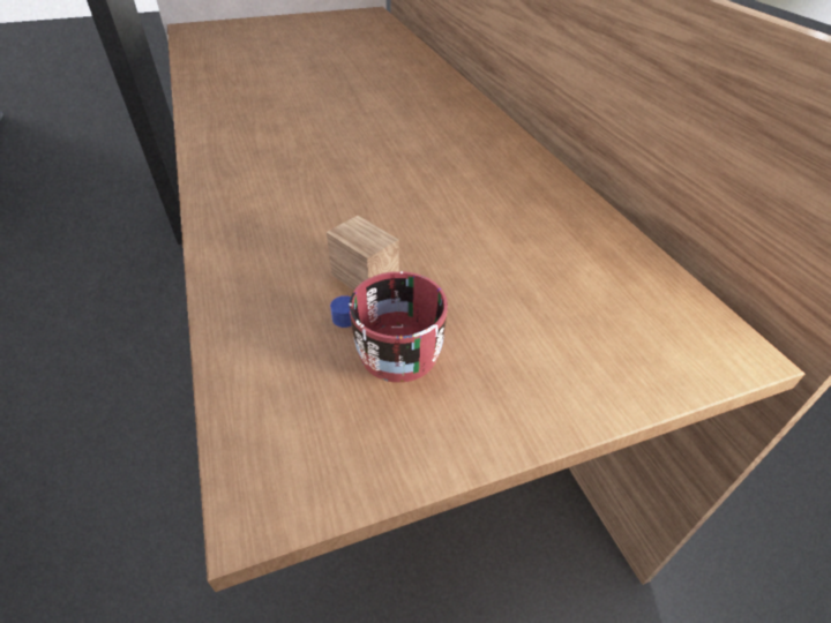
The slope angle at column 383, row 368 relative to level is 83°.
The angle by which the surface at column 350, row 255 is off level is 89°.
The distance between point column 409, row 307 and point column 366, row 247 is 92 mm.
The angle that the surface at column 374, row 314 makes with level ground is 83°.
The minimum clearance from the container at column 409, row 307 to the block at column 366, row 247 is 42 mm.
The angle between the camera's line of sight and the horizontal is 44°.
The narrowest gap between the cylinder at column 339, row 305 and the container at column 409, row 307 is 21 mm.
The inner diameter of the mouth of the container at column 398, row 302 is 99 mm.
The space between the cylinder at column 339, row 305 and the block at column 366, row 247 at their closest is 26 mm.
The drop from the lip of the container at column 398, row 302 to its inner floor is 77 mm.
